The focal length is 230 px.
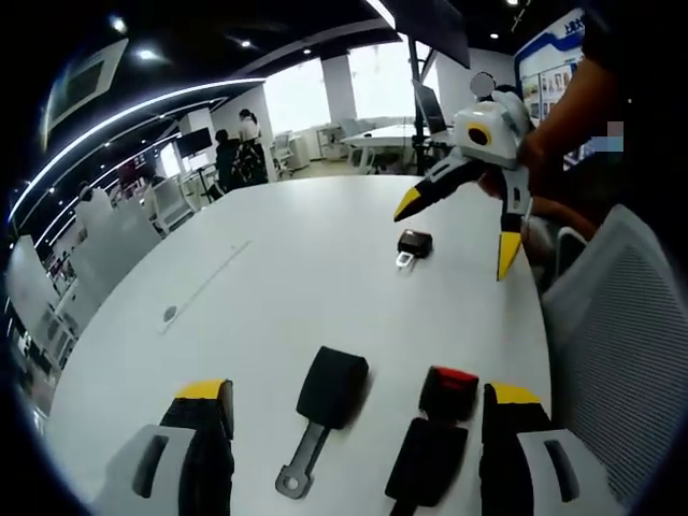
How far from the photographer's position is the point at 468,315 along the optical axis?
252 millimetres

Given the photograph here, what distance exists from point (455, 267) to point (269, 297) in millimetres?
284

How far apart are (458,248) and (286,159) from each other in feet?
15.458

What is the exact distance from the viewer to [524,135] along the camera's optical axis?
154 millimetres

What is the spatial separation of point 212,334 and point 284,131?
18.696ft

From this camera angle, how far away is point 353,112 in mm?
3821

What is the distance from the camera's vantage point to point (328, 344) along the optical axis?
253 mm

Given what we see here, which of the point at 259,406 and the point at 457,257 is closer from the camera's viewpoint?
the point at 259,406

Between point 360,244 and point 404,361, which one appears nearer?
point 404,361

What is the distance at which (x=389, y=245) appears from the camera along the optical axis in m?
0.383

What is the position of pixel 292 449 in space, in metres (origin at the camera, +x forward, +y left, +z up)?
(0.162, 0.059, -0.165)

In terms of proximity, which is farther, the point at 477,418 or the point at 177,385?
the point at 177,385

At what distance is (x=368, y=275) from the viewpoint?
1.088 ft

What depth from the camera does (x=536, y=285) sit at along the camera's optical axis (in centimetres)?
26.7

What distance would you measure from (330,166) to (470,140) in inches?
172.74

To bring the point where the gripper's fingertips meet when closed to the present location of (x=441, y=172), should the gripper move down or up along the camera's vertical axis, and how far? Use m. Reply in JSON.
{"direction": "up", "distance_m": 0.177}

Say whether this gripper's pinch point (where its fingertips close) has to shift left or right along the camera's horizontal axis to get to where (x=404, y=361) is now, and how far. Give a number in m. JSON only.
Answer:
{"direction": "right", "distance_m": 0.048}

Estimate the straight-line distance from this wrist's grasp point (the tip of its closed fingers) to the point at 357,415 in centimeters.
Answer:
10.2

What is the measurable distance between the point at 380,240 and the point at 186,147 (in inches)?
144.66

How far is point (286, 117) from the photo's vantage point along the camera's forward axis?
4.267 metres

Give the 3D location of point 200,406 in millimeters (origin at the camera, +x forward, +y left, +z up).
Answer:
(62, 60, -51)

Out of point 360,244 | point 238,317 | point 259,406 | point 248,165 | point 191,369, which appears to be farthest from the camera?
point 248,165

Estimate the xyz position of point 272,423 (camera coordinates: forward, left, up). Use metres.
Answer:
(0.184, 0.084, -0.150)

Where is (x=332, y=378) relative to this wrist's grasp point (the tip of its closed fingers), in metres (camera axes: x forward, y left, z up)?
(0.074, 0.024, -0.036)

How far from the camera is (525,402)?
64mm

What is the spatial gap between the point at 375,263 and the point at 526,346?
0.245 metres

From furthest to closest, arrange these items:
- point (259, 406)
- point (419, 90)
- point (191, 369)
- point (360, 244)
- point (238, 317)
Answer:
1. point (419, 90)
2. point (360, 244)
3. point (238, 317)
4. point (191, 369)
5. point (259, 406)
